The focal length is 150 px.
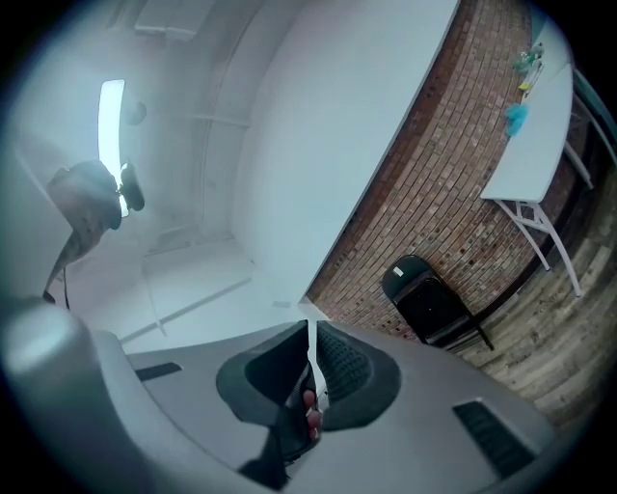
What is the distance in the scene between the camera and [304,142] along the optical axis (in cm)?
102.5

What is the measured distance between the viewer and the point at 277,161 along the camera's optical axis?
1.25 meters

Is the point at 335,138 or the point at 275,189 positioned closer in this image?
the point at 335,138

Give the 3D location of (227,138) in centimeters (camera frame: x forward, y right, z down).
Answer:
(130.1, -99.0, -130.5)

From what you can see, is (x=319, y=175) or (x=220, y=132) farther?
(x=220, y=132)

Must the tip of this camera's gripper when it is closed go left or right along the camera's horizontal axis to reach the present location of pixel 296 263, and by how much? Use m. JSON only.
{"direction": "left", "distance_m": 0.154}

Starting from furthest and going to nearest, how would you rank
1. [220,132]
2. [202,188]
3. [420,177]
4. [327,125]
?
[202,188]
[220,132]
[327,125]
[420,177]

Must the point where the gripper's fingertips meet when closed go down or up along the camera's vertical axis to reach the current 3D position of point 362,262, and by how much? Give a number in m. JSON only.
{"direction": "down", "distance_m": 0.056}

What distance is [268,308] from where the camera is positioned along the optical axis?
1.60 meters

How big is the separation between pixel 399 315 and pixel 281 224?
4.668 feet

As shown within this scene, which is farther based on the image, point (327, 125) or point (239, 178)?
point (239, 178)

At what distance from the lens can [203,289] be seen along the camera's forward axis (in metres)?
1.45

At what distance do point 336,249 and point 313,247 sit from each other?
0.714ft

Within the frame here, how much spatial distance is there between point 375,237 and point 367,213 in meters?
0.20

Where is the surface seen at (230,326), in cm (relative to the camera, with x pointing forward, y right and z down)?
(128.5, -83.7, 78.8)

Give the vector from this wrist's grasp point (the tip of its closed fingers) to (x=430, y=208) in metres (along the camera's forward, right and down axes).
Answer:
(0.674, 0.786, -0.326)

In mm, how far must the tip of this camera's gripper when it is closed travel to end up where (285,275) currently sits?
1608

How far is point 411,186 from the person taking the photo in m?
0.81

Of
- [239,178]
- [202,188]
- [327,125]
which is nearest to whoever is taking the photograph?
[327,125]

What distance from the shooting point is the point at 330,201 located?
1063mm

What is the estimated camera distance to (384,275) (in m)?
1.10

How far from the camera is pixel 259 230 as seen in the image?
1.72 m

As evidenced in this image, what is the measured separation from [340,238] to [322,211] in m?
0.30

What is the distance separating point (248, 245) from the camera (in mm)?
2009

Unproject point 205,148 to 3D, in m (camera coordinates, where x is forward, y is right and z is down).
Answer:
(1.212, -1.190, -1.147)

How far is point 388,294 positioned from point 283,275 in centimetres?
114.1

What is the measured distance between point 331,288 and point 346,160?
1.20 metres
